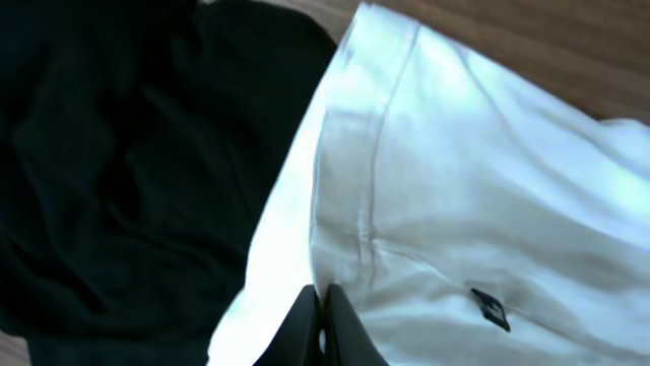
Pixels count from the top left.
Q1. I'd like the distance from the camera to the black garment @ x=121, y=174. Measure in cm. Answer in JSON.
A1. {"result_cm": 17}

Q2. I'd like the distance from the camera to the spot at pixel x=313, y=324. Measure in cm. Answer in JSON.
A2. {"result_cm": 7}

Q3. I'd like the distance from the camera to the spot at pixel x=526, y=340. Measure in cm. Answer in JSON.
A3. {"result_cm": 18}

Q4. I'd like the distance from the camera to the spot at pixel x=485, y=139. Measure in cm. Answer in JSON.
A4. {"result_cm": 17}

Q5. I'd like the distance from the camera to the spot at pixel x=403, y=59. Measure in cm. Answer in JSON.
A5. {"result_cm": 16}

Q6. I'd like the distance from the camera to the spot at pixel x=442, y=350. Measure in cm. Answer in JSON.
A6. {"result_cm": 18}

